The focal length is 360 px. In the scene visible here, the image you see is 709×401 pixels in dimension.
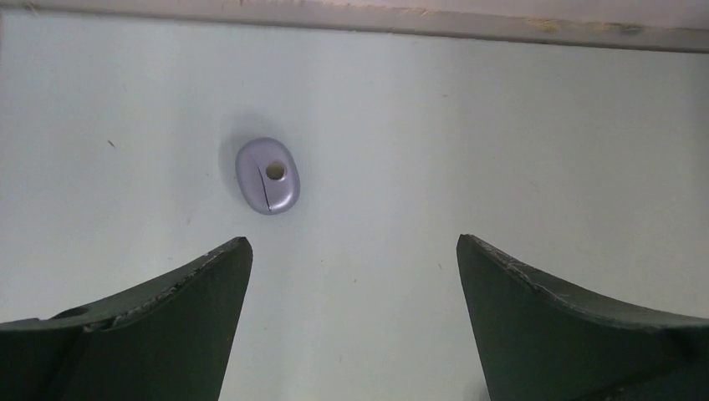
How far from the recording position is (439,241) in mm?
316

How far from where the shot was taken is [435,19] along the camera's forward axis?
32.6cm

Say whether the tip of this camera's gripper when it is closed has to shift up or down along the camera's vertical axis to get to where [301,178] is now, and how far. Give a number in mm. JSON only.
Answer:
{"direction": "up", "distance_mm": 38}

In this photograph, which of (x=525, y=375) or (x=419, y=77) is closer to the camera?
(x=525, y=375)

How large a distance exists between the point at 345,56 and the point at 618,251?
1.003 feet

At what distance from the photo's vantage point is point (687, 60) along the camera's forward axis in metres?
0.34

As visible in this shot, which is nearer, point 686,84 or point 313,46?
point 313,46

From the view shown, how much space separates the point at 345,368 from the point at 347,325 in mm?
36

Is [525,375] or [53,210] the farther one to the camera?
[53,210]

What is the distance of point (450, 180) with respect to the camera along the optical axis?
320 mm

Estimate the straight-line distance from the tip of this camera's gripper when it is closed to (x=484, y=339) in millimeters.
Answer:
60

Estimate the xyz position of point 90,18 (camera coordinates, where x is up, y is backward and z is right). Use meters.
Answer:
(0.156, -0.305, -0.229)

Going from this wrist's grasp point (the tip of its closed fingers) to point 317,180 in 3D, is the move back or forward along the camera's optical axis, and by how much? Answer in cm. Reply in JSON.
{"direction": "forward", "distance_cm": 16.2}

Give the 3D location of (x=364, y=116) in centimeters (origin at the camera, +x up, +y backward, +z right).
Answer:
(7.4, -31.8, 0.6)

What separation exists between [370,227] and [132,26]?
0.885ft

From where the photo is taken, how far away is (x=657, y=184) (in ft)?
1.10

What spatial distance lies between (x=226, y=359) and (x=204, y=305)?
0.03m

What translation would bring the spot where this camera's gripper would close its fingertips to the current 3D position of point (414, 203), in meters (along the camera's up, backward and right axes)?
(0.017, -0.167, 0.052)

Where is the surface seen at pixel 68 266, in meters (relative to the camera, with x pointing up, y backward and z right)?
(-0.054, -0.292, -0.237)

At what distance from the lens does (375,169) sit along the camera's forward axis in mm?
315

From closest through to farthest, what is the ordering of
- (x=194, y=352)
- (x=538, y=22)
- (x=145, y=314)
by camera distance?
(x=145, y=314) → (x=194, y=352) → (x=538, y=22)

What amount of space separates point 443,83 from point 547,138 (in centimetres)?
10.8

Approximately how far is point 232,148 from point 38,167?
0.519ft

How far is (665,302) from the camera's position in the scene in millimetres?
328

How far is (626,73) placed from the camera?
34.0 centimetres

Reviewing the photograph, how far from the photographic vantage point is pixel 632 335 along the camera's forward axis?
55 millimetres

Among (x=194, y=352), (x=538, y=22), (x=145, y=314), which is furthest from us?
(x=538, y=22)
